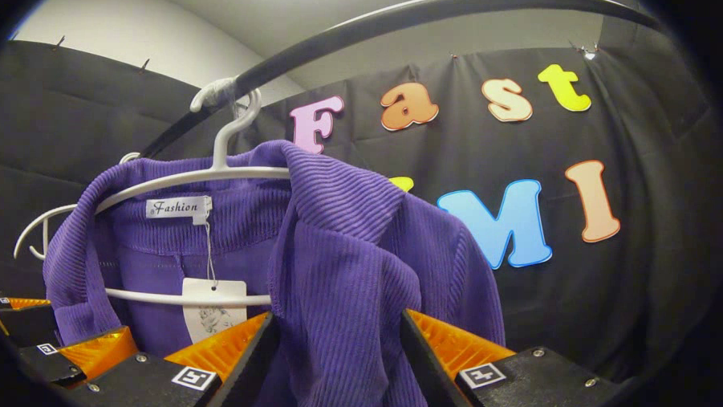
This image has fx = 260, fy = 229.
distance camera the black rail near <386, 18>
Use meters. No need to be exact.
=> 0.11
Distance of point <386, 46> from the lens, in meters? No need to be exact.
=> 1.94
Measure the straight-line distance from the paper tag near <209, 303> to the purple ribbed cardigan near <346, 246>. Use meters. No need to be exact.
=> 0.11
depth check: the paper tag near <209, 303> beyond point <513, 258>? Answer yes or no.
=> No.
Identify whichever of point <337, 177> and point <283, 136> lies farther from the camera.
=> point <283, 136>
